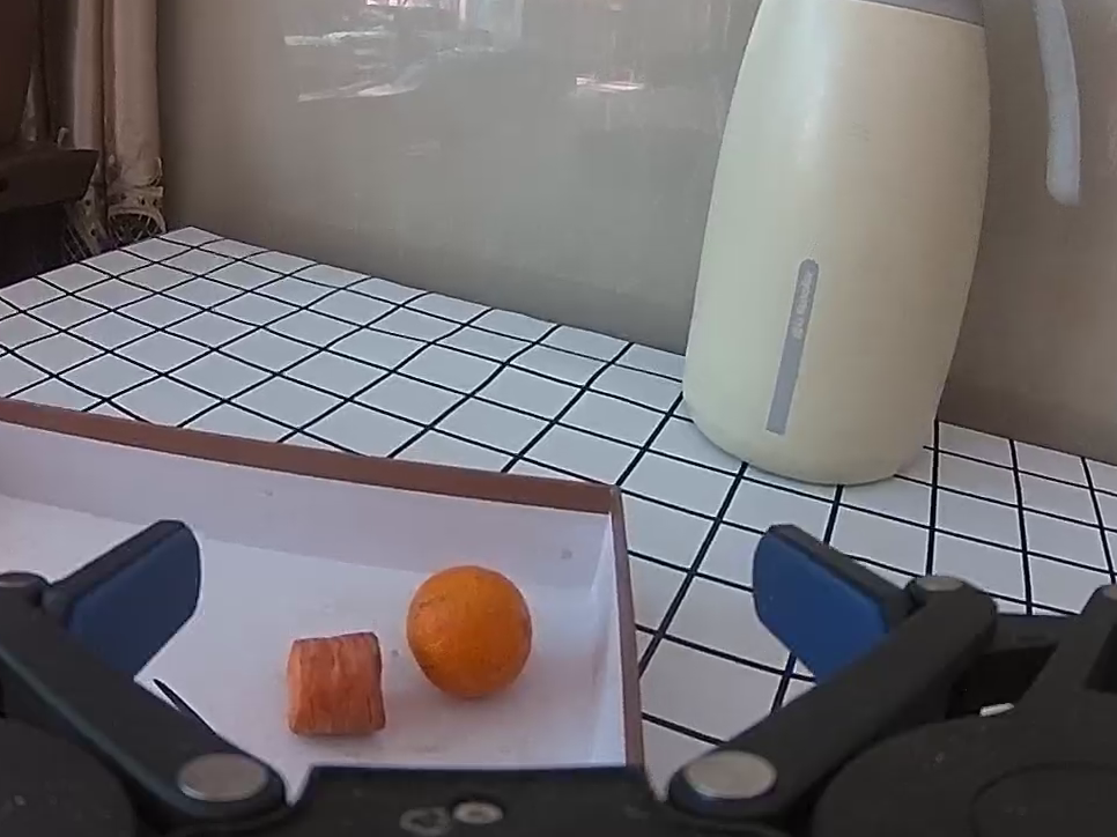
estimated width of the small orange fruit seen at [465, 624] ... 0.04 meters
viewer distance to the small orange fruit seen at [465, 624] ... 0.24 meters
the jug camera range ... 0.33 meters
